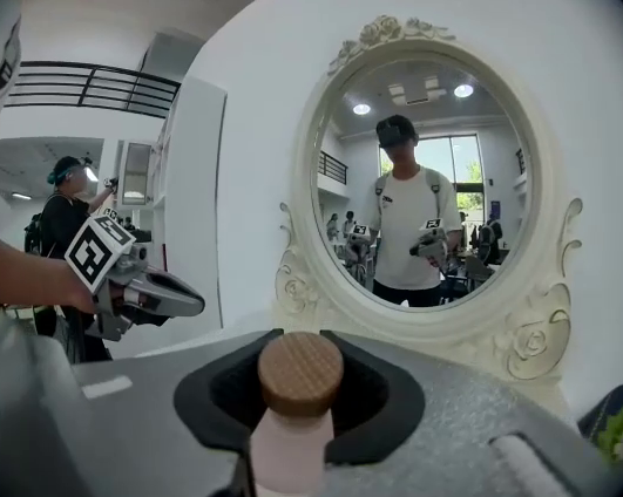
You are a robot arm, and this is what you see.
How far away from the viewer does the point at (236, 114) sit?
about 65.7 centimetres

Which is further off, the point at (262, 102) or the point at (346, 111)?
the point at (262, 102)

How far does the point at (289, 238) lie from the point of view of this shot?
about 46.9 centimetres

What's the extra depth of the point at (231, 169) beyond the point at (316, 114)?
about 32.3 centimetres

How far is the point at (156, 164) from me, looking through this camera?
about 95.2 centimetres

